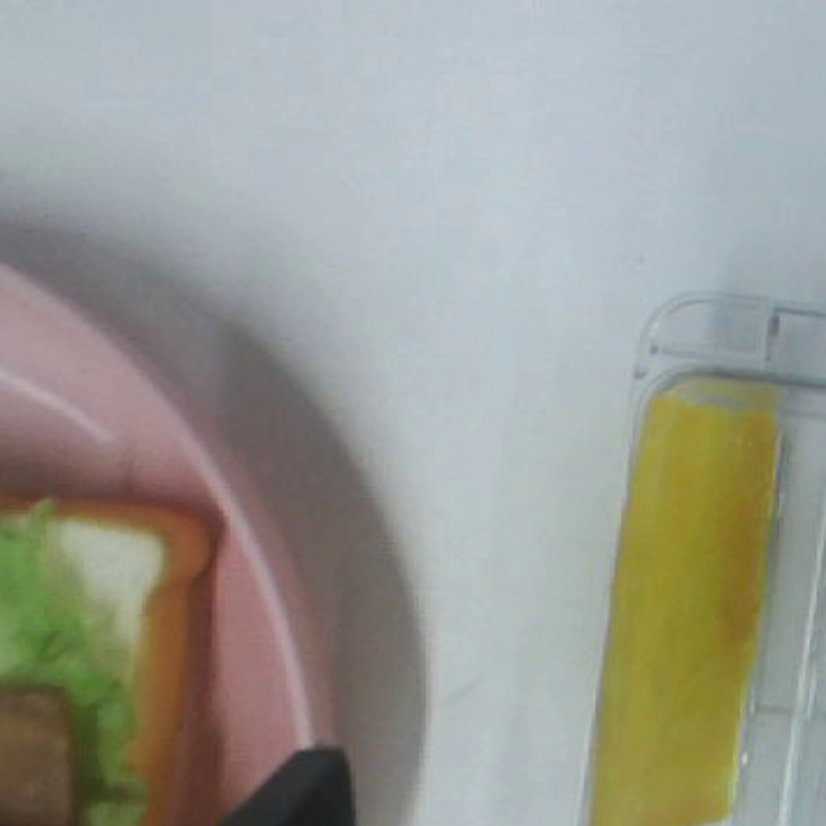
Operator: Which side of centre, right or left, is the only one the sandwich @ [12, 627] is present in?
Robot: left
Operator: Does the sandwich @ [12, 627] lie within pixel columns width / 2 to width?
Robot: no
